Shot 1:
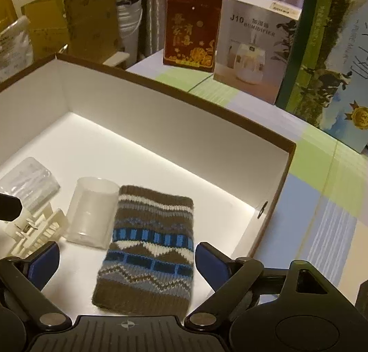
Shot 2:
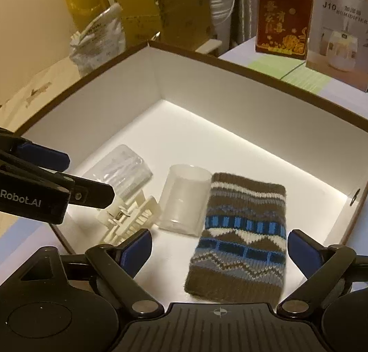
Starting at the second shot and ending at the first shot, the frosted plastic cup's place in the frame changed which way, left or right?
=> left
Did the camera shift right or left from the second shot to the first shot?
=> right
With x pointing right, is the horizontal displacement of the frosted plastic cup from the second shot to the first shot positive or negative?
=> negative
